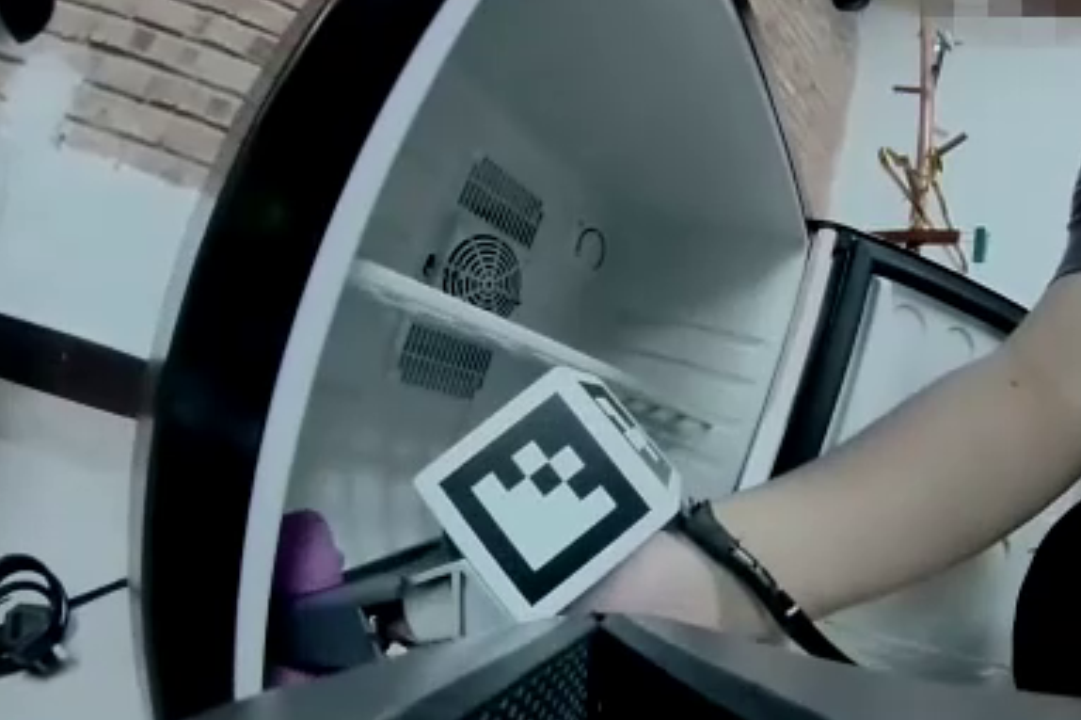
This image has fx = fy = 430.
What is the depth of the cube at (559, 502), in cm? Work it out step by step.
Real span ≈ 6.4 cm
Endpoints: (492, 416), (612, 569)
Span in pixels = √((612 − 492)² + (569 − 416)²) = 194 px
Depth = focal length × real span ÷ span in pixels = 430 × 6.4 ÷ 194 = 14.2 cm
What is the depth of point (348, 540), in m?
0.314
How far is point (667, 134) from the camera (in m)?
0.280
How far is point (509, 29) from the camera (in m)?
0.212
